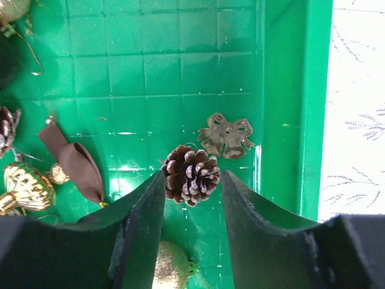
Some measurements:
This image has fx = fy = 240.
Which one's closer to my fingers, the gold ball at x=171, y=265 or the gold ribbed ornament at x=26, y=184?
gold ball
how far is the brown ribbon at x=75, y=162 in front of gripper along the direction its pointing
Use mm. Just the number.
14
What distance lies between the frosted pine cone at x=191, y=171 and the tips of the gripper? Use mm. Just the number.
4
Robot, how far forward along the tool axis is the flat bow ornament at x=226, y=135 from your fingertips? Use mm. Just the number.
32
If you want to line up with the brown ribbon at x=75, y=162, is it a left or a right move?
left
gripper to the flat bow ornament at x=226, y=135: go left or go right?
right
